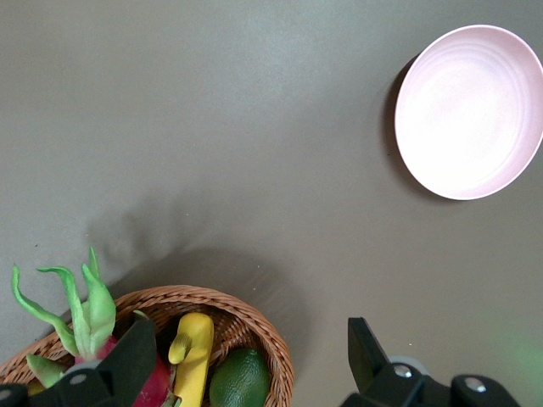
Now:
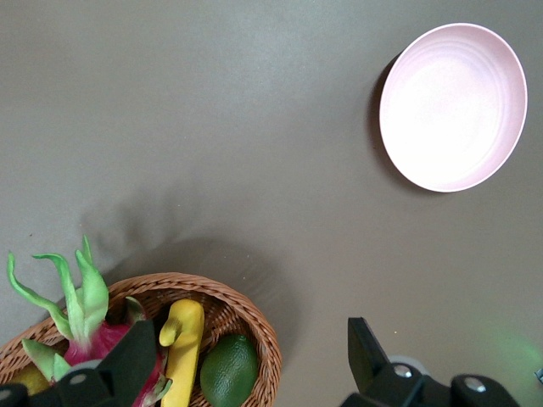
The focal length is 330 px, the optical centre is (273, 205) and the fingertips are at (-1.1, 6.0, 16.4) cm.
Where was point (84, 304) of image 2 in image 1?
[90, 320]
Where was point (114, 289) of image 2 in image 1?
[122, 302]
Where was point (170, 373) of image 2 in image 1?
[179, 389]
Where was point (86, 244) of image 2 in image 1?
[93, 257]
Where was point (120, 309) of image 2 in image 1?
[127, 322]
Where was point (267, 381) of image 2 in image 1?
[279, 396]
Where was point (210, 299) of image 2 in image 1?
[220, 312]
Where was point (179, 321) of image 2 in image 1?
[189, 337]
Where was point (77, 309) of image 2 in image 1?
[83, 324]
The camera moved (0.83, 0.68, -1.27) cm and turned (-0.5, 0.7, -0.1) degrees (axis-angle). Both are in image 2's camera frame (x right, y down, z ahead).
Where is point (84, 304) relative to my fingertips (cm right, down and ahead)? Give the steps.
In image 1: (90, 320)
Lens distortion: small
Without the rotation = (90, 320) rotated by (0.5, -0.7, 0.1) degrees = (85, 317)
Disparity in y = 317 - 304 = 13 px
Pixels from centre = 317 - 205 = 112 px
Depth = (focal length * move down - pixels from centre * move ahead) / disparity = (330 * 0.68 - 112 * (-1.27)) / 13 = (224.4 - (-142.24)) / 13 = 366.64 / 13 = 28.2 cm
Right of the camera: about -16.4 cm
Down from the camera: about 8.6 cm
Offset = (right, down, depth) - fingertips = (-16.4, 8.6, 28.2) - (-1.1, 6.0, 16.4) = (-15.3, 2.6, 11.8) cm
Between the fingers? no
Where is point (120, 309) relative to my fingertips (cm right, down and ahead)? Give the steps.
In image 1: (127, 322)
Lens distortion: small
Without the rotation = (127, 322) rotated by (0.5, -0.7, 0.1) degrees = (122, 319)
Disparity in y = 319 - 309 = 10 px
Pixels from centre = 319 - 205 = 114 px
Depth = (focal length * move down - pixels from centre * move ahead) / disparity = (330 * 0.68 - 114 * (-1.27)) / 10 = (224.4 - (-144.78)) / 10 = 369.18 / 10 = 36.9 cm
Right of the camera: about -17.3 cm
Down from the camera: about 11.9 cm
Offset = (right, down, depth) - fingertips = (-17.3, 11.9, 36.9) - (-1.1, 6.0, 16.4) = (-16.2, 5.9, 20.5) cm
Between the fingers? no
